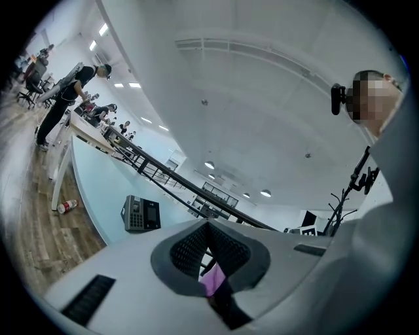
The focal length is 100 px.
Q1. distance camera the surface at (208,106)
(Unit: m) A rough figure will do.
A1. 3.07

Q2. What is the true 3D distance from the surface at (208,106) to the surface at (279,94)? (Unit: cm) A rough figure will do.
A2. 219

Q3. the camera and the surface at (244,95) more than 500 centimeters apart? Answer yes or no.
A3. No

